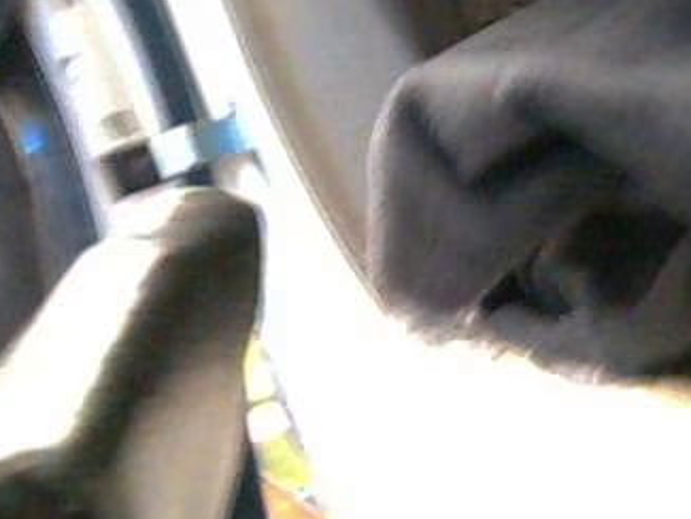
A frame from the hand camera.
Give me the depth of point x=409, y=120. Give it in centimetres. 15.9cm.
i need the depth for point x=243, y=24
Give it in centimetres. 31.3cm.
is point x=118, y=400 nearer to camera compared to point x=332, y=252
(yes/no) Yes.
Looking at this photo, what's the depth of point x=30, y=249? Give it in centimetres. 34.6cm.
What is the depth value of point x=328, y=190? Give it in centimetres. 31.1cm.
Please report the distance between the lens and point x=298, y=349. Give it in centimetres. 33.2cm.
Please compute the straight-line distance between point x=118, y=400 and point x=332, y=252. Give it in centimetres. 24.1cm.
